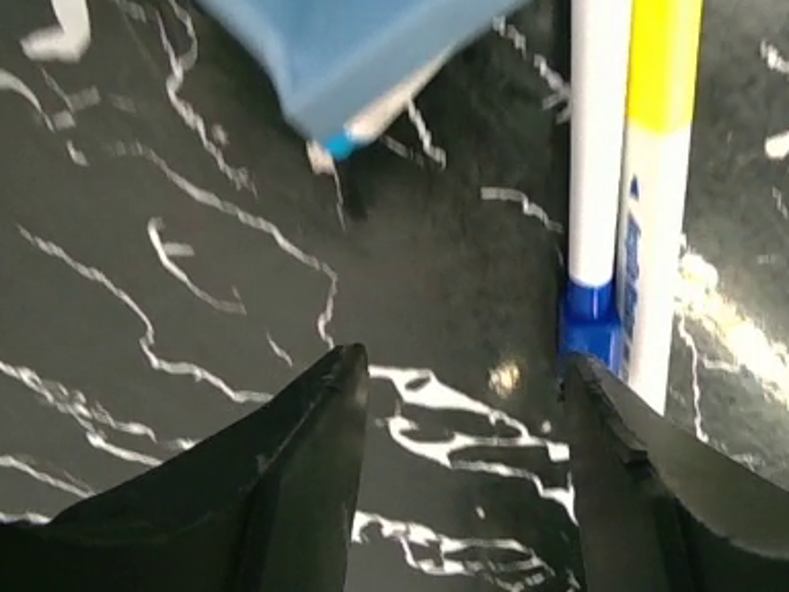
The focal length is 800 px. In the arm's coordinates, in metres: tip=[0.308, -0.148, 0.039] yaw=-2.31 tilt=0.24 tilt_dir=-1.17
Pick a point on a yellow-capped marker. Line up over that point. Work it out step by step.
Yellow-capped marker: pixel (660, 144)
Spot straight below the gripper: (455, 264)
Offset right in the image ≈ 0.037 m
Offset up in the image ≈ 0.034 m
Image right, in the arm's axes = (cos(yaw), sin(yaw)) = (cos(-2.31), sin(-2.31)) = (-0.674, -0.739)
Image up, in the arm's axes = (-sin(yaw), cos(yaw)) = (0.739, -0.674)
Move = offset right · image right + offset up · image up = 0.037 · (-0.674, -0.739) + 0.034 · (0.739, -0.674) = (0.000, -0.050) m
Goal = tip + move = (0.308, -0.148) + (0.000, -0.050) = (0.308, -0.198) m
Distance to move = √(0.000² + (-0.050)²) = 0.050 m
Lined up before the move (within 0.02 m)? 0.050 ≥ 0.02, so no
